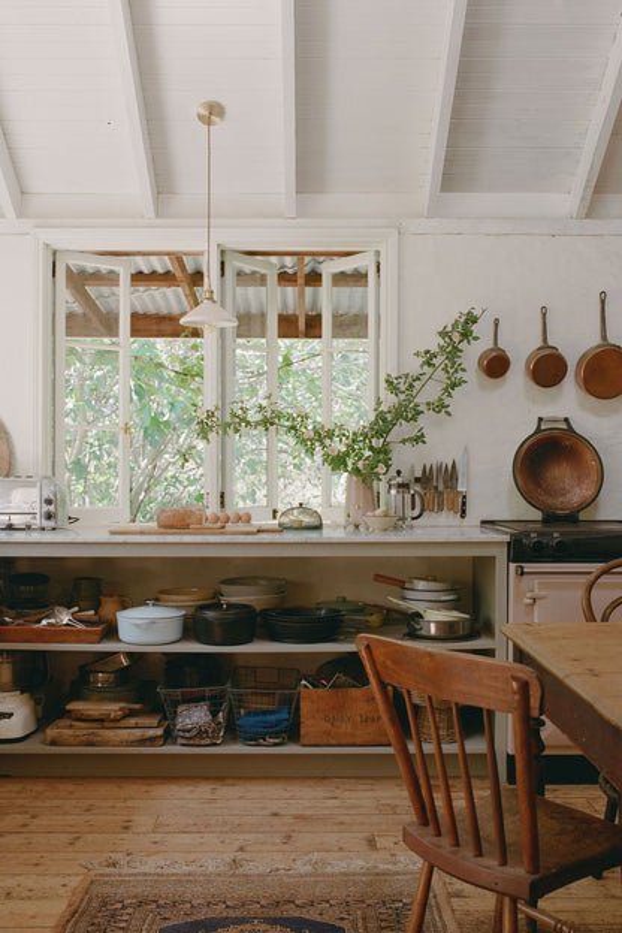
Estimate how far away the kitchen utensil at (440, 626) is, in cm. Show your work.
Endpoints: (406, 630), (473, 626)
Physical span ≈ 28.4 cm
Span in pixels = √((473 − 406)² + (630 − 626)²) = 67 px
Focal length ≈ 790 px
Depth = focal length × physical span / span in pixels = 790 × 28.4 / 67 = 334.9 cm
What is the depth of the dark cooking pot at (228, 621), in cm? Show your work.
Endpoints: (192, 624), (256, 624)
Physical span ≈ 27.6 cm
Span in pixels = 256 − 192 = 64 px
Depth = focal length × physical span / span in pixels = 790 × 27.6 / 64 = 340.7 cm
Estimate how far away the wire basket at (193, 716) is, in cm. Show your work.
Endpoints: (160, 701), (229, 701)
Physical span ≈ 29.6 cm
Span in pixels = 229 − 160 = 69 px
Depth = focal length × physical span / span in pixels = 790 × 29.6 / 69 = 338.9 cm
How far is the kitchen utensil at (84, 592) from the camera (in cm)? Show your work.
Endpoints: (86, 576), (86, 611)
Physical span ≈ 17.0 cm
Span in pixels = 611 − 576 = 35 px
Depth = focal length × physical span / span in pixels = 790 × 17.0 / 35 = 383.7 cm
